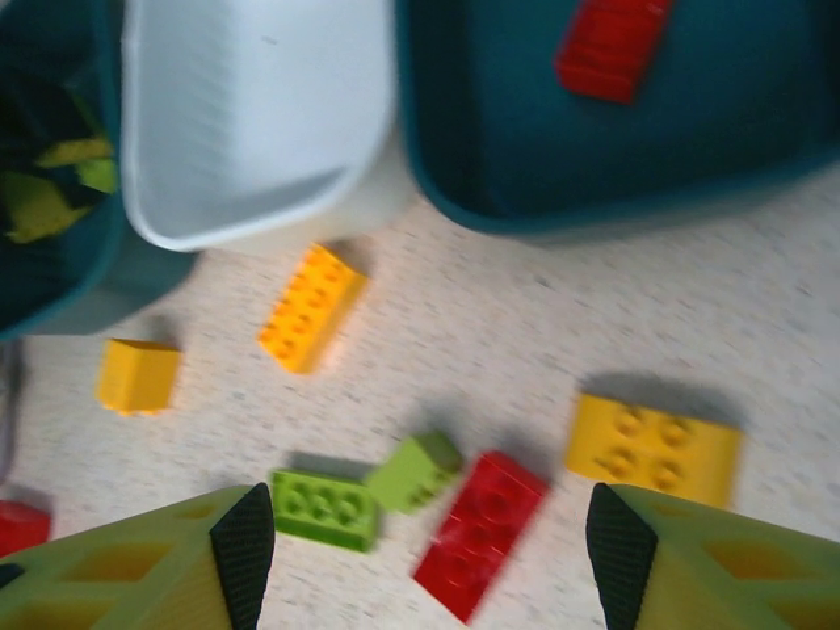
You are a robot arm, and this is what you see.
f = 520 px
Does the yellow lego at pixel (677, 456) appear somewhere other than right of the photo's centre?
no
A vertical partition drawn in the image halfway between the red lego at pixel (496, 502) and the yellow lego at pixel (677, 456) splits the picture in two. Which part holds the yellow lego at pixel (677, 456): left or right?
right
